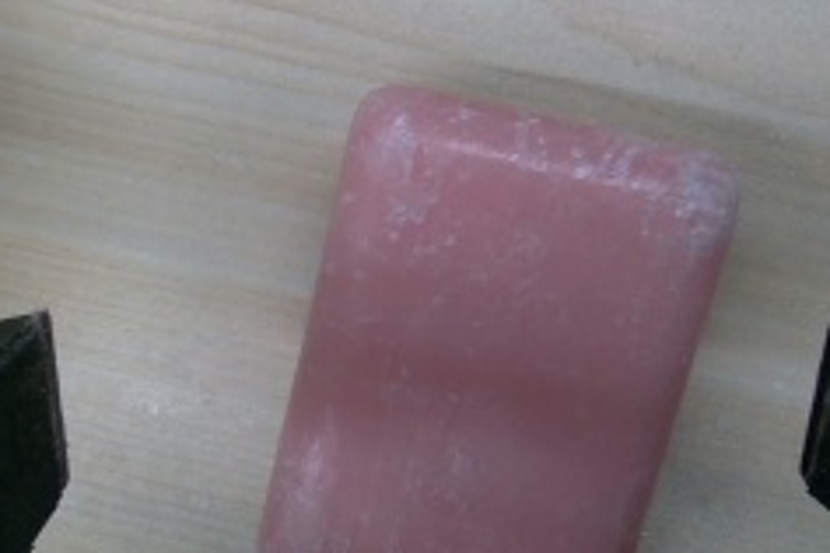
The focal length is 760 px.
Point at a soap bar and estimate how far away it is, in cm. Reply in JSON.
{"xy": [499, 379], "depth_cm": 10.2}
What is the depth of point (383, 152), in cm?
10.2
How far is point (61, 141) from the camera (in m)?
0.143
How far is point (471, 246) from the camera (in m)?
0.101
